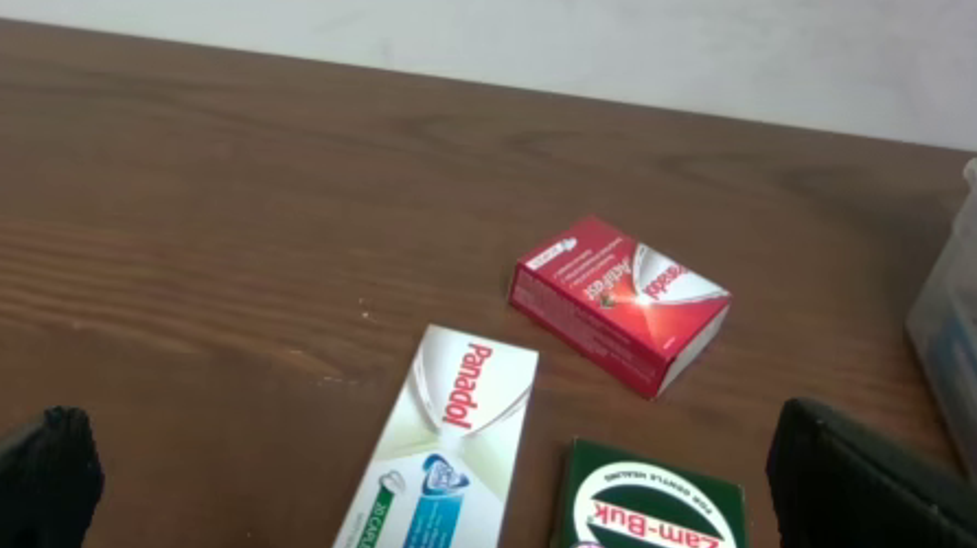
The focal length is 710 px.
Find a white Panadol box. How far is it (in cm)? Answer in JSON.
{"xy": [419, 535], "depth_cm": 23.1}
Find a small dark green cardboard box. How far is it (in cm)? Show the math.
Position in the image: (653, 524)
Edges: (559, 509), (743, 509)
Span in pixels = 743 - 559 = 184 px
Actual span ≈ 6.8 cm
Distance = focal length × actual span / span in pixels = 710 × 6.8 / 184 = 26.2 cm
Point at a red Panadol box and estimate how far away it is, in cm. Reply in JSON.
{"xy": [610, 294], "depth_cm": 34.3}
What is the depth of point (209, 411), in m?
0.30
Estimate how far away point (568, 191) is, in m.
0.48
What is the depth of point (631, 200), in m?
0.48
